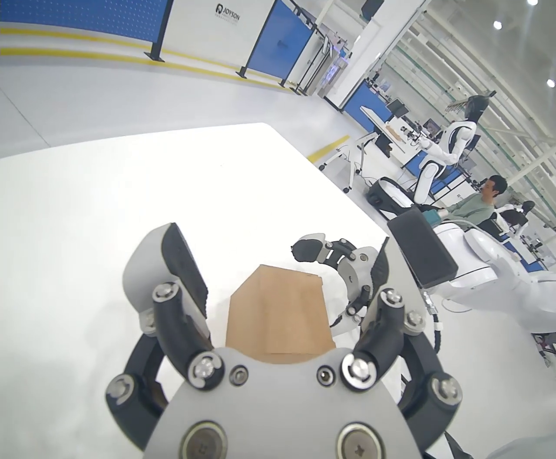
Give me the difference in range between the spot at (308,45) and the spot at (128,131), the first being farther. In cm, please. Leave out the unit.
Answer:
231
Is the spot at (435,52) more distant from the camera than 200 cm?
Answer:
yes
Report the depth value at the spot at (163,190). In cm, please. Leave out the unit.
Answer:
29
Estimate the real-world distance between the spot at (430,158) and the spot at (163,190). In cm, please. Leave out the unit.
Answer:
282
Estimate how far from the lens the spot at (430,158) is. In cm, please. Leave out the unit.
Answer:
229
I need to know which is nearer the camera, the spot at (241,420) or the spot at (360,37).
Answer:
spot at (241,420)
How long would a straight line from the spot at (308,45) to the spot at (435,52) be, in cm? Leave out the unit.
Answer:
273
